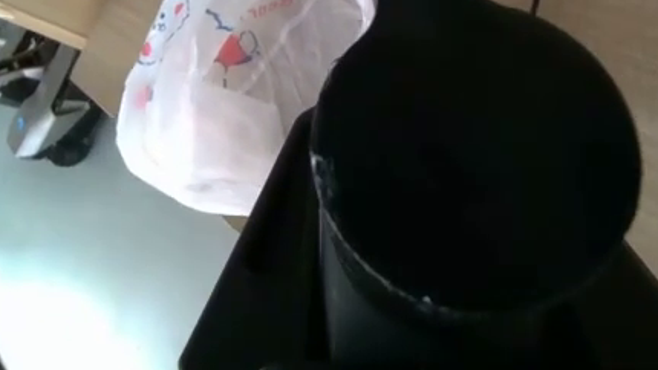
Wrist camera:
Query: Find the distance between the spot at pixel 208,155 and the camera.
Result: 47.6 cm
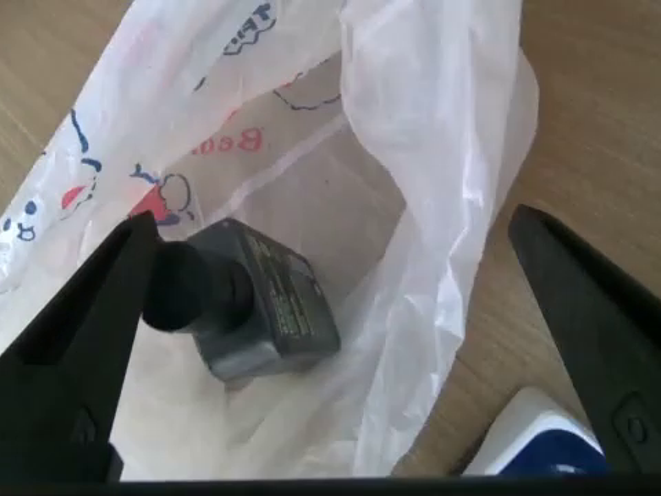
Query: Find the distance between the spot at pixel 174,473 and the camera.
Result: 22.4 cm
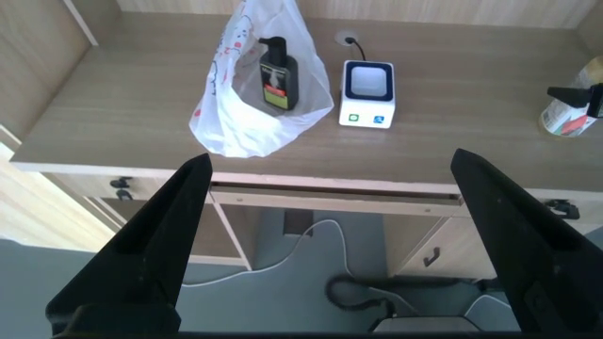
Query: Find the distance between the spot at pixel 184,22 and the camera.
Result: 77.2 cm
